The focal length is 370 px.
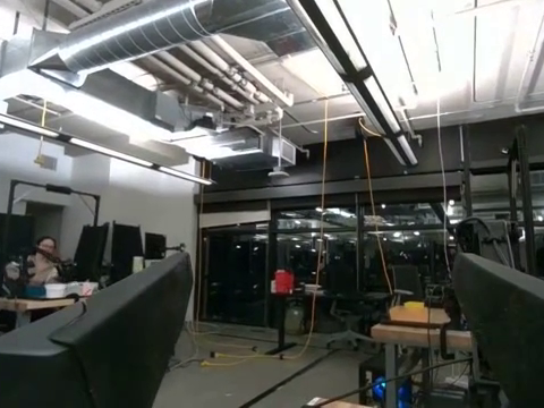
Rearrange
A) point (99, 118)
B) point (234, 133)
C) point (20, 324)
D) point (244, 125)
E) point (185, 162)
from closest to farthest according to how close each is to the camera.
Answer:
point (20, 324), point (99, 118), point (244, 125), point (234, 133), point (185, 162)

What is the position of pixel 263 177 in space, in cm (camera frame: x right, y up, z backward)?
(-12.4, 41.6, -580.3)

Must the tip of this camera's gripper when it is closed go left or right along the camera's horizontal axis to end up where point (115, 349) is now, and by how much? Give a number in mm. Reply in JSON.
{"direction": "left", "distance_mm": 46}

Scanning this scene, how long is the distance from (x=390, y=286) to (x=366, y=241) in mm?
653

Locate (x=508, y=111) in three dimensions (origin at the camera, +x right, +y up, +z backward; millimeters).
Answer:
(2643, 1034, -3932)

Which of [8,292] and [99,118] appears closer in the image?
[8,292]

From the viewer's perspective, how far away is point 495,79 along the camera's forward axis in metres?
3.42

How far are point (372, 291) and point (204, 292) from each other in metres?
2.83

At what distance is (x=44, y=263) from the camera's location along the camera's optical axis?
140.22 inches

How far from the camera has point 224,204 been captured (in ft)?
20.25

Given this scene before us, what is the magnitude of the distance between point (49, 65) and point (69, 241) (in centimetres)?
249.4

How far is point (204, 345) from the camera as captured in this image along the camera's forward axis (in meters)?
5.32

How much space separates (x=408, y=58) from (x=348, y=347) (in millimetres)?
3759

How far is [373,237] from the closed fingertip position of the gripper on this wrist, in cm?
494.9

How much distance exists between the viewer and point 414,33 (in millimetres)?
2850

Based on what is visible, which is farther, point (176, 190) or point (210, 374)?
point (176, 190)

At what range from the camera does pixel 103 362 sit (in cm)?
6.7

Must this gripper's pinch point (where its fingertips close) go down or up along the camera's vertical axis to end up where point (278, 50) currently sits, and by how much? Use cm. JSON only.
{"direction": "up", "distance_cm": 104.8}

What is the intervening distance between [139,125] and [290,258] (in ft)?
9.11

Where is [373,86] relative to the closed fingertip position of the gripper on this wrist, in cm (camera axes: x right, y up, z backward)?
(62.7, 76.2, -218.3)

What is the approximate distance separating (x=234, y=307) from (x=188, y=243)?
49.21 inches

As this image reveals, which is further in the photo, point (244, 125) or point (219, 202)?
point (219, 202)

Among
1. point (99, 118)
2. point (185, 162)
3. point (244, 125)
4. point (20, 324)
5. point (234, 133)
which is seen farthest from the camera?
point (185, 162)

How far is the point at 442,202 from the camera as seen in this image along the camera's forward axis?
443.6cm

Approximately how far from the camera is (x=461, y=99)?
3797mm

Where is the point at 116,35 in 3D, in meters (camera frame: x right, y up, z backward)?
(-0.982, 1.064, -2.376)

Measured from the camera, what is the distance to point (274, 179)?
5.70 meters
